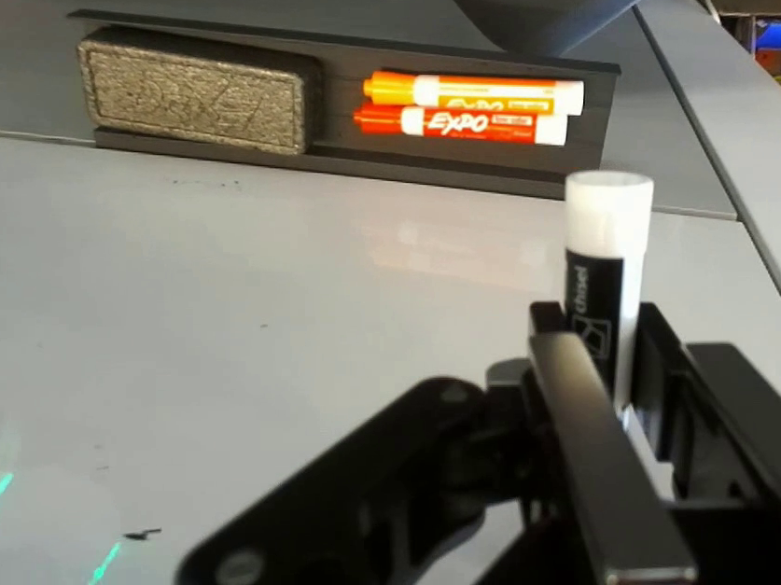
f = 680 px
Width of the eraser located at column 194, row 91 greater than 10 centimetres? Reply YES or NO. NO.
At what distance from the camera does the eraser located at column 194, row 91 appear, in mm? 383 millimetres.
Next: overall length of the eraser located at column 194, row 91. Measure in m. 0.134 metres.
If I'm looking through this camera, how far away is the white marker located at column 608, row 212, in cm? 14.0 centimetres.
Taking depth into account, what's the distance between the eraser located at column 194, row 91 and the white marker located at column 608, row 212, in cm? 31.5 centimetres.
